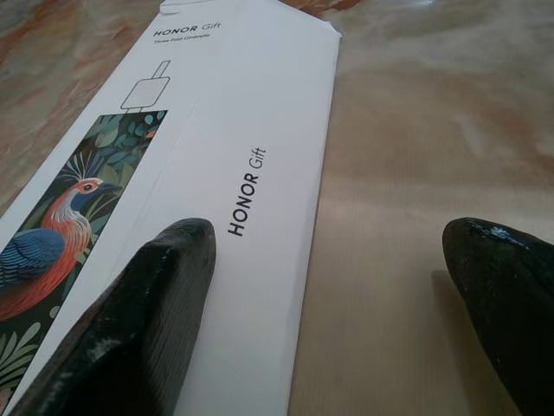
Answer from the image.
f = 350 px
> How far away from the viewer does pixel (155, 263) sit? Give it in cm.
It's roughly 7cm from the lens.
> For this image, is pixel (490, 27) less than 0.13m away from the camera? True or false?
False
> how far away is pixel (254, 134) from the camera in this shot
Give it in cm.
Roughly 14cm from the viewpoint.
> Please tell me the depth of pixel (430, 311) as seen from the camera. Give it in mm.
I'd say 103mm.
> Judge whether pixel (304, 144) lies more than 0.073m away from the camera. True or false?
True
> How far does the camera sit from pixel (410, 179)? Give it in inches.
That's 5in.
